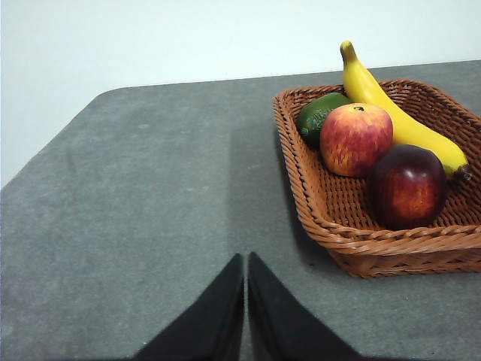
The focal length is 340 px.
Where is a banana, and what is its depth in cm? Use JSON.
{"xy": [363, 88], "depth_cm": 39.1}
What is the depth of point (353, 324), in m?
0.23
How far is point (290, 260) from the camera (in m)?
0.28
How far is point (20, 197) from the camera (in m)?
0.38
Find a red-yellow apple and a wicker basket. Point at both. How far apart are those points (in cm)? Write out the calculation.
Red-yellow apple: pixel (356, 133), depth ≈ 31.6 cm
Wicker basket: pixel (331, 201), depth ≈ 32.1 cm
Difference across the image ≈ 6.7 cm
Depth difference = 32.1 − 31.6 = 0.5 cm
Straight-line distance = √(difference across the image² + depth difference²) = √(6.7² + 0.5²) = 6.7 cm
